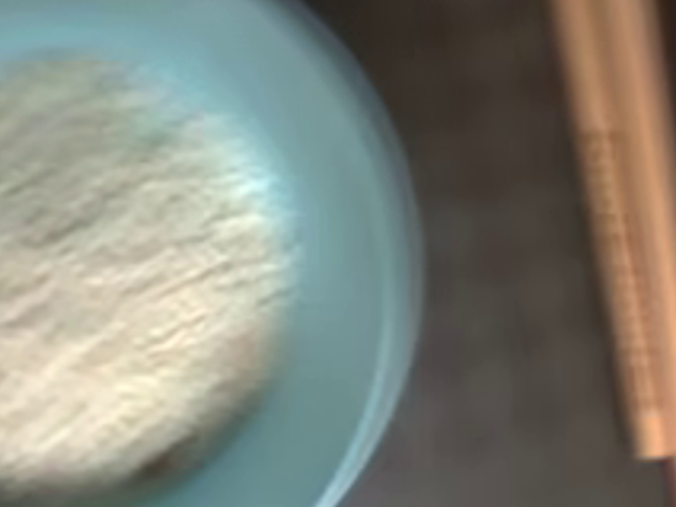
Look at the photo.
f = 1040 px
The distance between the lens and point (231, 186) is 203 millimeters.
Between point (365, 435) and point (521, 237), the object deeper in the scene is point (521, 237).
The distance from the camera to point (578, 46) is 230 millimeters.
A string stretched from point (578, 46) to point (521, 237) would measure 43 millimeters.
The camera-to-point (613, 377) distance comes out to 239 millimeters.
